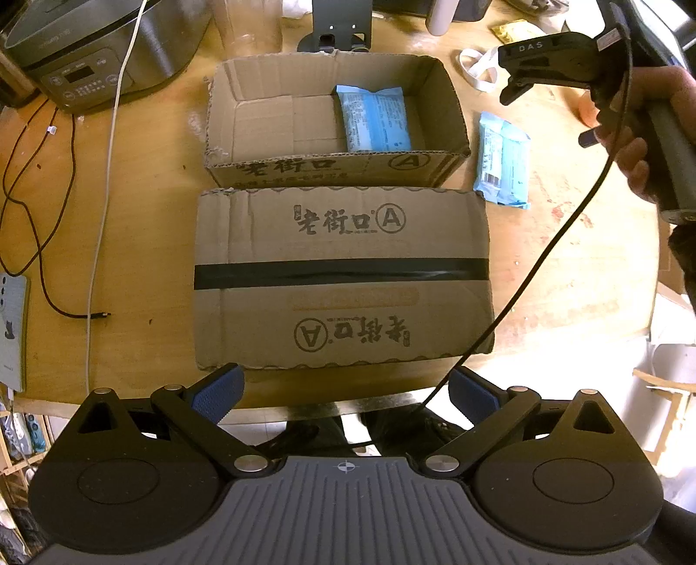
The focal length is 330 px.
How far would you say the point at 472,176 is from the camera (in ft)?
1.123

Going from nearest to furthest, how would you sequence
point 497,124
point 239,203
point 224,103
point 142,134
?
point 239,203 < point 224,103 < point 142,134 < point 497,124

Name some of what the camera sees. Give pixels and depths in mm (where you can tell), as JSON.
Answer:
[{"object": "open cardboard box", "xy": [339, 169], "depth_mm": 269}, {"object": "rice cooker", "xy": [96, 48]}, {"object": "closed taped box", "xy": [344, 278], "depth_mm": 228}]

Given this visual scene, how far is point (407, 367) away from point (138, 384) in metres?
0.283

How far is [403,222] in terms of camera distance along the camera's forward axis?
0.236 meters

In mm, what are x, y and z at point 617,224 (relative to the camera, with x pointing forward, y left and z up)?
(373, -434, 112)

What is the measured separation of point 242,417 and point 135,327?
0.147m

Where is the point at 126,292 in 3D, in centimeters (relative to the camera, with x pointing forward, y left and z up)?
(28.9, 23.4, 0.1)

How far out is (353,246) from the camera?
23.1 centimetres

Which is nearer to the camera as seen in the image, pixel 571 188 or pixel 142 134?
pixel 142 134

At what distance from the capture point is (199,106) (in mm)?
315

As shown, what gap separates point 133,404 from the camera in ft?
0.264

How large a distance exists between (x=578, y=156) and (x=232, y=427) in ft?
1.939

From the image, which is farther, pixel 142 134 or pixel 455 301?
pixel 142 134

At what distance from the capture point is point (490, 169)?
12.96 inches

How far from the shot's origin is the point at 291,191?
0.751ft

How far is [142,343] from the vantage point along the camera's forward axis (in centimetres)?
28.7

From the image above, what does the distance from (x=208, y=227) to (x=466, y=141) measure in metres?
0.233
